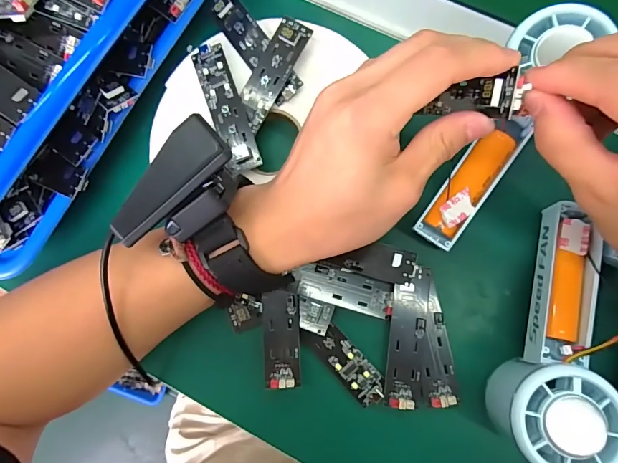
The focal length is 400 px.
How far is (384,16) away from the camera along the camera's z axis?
296mm

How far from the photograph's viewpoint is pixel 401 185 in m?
0.196

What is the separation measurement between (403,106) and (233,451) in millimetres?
387

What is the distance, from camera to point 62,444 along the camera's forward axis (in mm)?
1013

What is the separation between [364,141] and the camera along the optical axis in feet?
0.586

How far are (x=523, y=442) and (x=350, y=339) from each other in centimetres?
11.2

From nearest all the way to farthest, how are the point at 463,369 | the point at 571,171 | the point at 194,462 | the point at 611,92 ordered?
the point at 611,92 < the point at 571,171 < the point at 463,369 < the point at 194,462

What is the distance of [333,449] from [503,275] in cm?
16.6

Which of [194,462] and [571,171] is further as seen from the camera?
[194,462]

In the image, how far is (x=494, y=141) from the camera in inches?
9.81

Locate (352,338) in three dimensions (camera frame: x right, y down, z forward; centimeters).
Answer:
(2.9, 7.3, 27.5)

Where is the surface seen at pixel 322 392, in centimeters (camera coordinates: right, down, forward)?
(1.0, 11.0, 27.6)

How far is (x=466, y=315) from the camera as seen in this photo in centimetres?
27.3

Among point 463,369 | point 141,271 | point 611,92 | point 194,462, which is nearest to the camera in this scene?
point 611,92

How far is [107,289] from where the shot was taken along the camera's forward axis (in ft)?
0.717

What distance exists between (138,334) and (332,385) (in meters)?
0.130

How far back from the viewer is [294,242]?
8.45 inches

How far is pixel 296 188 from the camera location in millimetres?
208

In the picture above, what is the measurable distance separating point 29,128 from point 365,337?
240 mm

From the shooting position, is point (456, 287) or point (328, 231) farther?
point (456, 287)

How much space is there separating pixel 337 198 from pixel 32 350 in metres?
0.212

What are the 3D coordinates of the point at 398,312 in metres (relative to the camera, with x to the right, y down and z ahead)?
(0.059, 0.054, 0.269)

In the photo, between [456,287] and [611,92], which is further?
[456,287]
